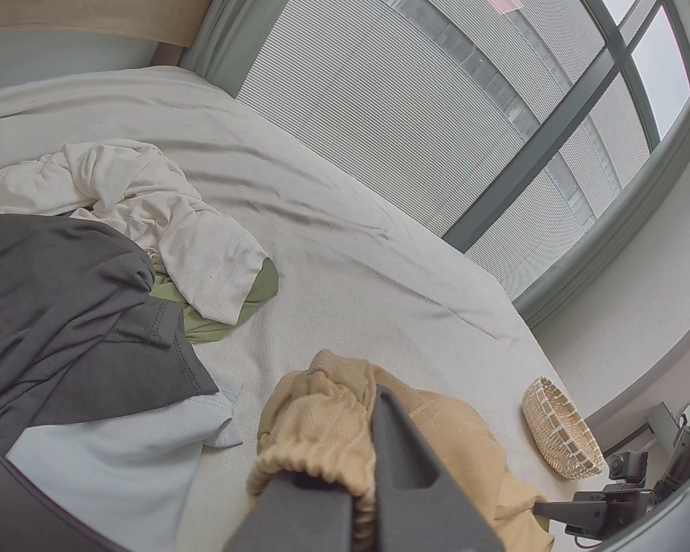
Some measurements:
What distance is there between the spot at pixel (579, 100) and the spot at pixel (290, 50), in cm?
Approximately 148.0 centimetres
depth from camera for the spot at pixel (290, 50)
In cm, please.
Approximately 85.0 centimetres
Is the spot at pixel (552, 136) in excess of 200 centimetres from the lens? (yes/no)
No
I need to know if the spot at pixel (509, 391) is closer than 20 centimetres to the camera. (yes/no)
No
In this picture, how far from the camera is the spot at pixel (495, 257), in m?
Approximately 1.450 metres
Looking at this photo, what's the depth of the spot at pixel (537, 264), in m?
Approximately 1.503 metres
